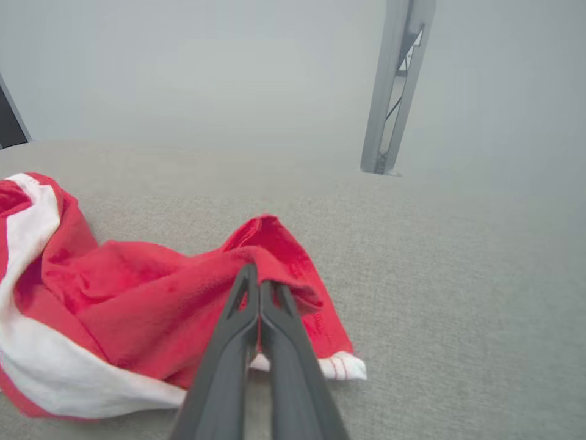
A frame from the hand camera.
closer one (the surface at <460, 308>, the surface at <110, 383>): the surface at <110, 383>
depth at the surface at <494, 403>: 16.1 cm
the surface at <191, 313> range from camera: 13.4 cm
